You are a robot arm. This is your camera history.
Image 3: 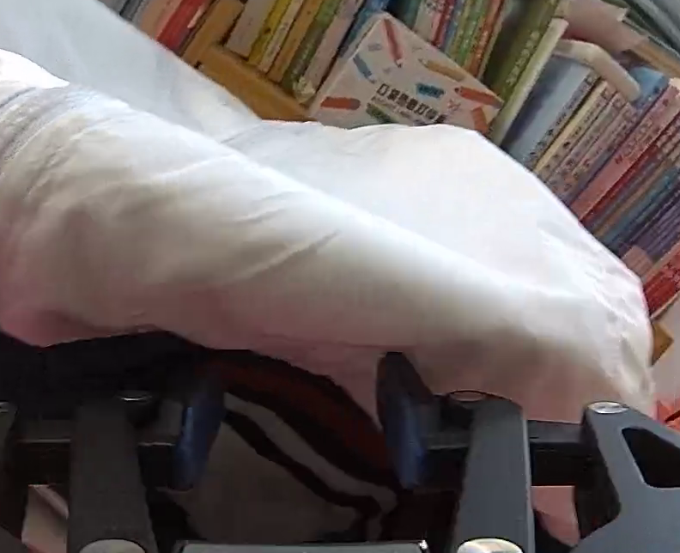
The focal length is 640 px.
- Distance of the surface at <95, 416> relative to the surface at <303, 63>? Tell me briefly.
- Approximately 46.4 centimeters.
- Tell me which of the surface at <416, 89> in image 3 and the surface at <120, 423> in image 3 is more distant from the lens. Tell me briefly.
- The surface at <416, 89> in image 3 is deeper.
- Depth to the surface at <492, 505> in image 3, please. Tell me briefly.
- 7.0 centimeters from the camera.
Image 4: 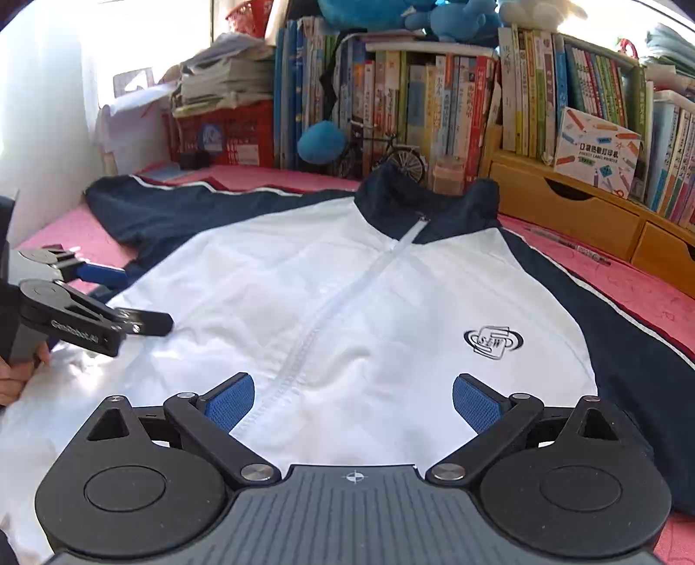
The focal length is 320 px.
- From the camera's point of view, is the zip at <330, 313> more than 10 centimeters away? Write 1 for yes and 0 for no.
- 1
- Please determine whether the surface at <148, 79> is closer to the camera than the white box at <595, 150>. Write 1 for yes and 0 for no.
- 0
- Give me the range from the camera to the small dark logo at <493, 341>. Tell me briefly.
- Its depth is about 21.0 centimeters.
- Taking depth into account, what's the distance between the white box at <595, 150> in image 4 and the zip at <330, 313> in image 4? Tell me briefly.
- Approximately 38.3 centimeters.
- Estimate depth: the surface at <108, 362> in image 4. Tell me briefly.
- Around 18.2 centimeters.
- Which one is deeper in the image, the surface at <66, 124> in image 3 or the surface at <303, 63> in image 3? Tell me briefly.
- The surface at <303, 63> in image 3 is farther.
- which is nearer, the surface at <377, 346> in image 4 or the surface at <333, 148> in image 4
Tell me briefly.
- The closer one is the surface at <377, 346> in image 4.
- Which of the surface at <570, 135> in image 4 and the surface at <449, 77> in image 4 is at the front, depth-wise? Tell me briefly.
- The surface at <570, 135> in image 4, by the look of it.
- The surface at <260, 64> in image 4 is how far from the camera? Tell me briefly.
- I'd say 45.9 centimeters.
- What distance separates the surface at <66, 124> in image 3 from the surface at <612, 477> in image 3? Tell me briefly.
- Looks like 10.3 centimeters.
